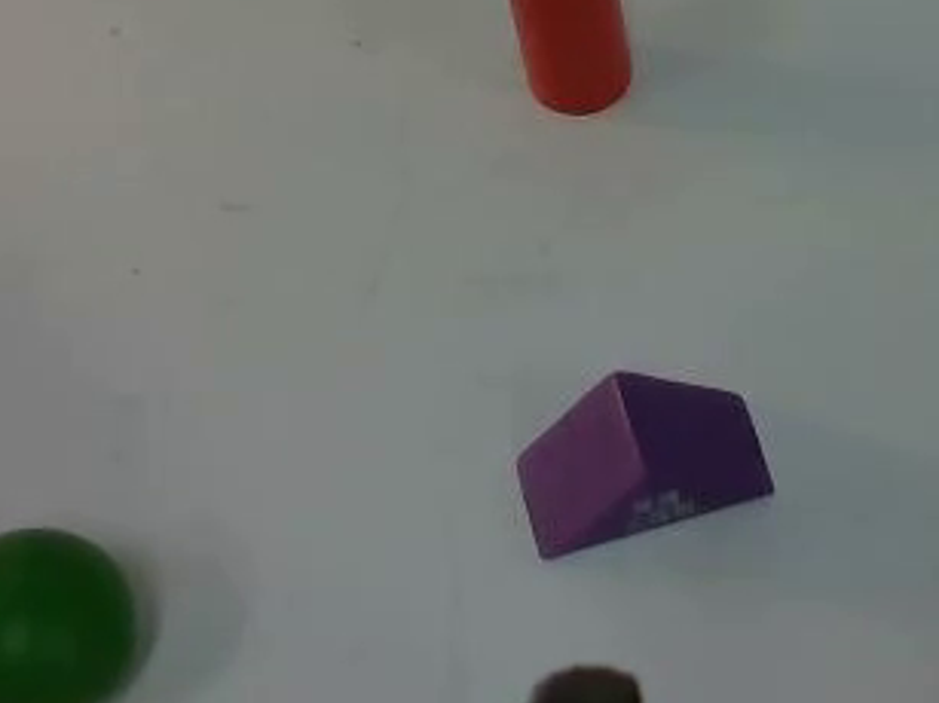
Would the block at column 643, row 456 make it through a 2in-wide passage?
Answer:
Yes.
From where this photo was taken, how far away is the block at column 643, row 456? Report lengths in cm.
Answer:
42.1cm.
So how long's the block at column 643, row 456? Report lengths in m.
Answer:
0.058m.
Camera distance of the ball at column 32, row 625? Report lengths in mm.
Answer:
406mm.
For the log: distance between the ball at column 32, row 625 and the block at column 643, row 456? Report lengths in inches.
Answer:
5.4in.
